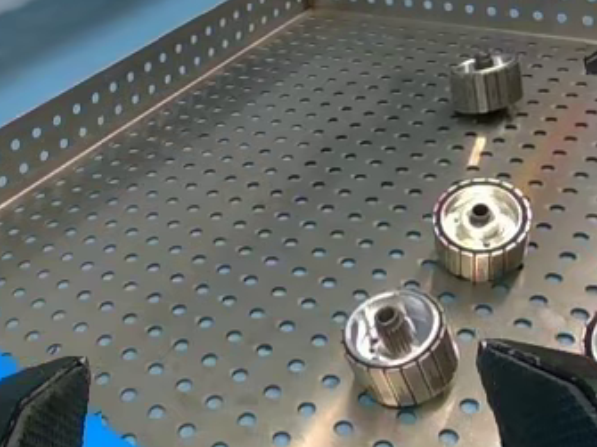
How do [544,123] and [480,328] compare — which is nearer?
[480,328]

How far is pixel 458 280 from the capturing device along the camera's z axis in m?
0.310

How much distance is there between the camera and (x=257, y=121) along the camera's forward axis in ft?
1.467

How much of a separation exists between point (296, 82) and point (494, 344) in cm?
39.3

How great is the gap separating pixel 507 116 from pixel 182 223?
0.644 ft

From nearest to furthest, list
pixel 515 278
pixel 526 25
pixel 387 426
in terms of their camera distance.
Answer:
pixel 387 426 → pixel 515 278 → pixel 526 25

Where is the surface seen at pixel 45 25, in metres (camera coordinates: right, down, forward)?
(-0.218, -0.171, 0.594)

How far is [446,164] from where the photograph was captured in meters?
0.391

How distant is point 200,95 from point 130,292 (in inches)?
7.93

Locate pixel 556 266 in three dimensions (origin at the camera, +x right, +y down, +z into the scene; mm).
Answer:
(108, 19, 308)

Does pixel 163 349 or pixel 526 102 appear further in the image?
pixel 526 102

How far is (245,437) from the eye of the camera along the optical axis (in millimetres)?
250

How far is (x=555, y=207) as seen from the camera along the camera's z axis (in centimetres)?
34.4

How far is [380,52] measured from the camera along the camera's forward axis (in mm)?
504

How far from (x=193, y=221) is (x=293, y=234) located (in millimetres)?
54

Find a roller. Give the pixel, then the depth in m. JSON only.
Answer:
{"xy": [398, 348], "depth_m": 0.250}

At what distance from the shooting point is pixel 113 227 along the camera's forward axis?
370mm

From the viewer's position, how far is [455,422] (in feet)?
0.813
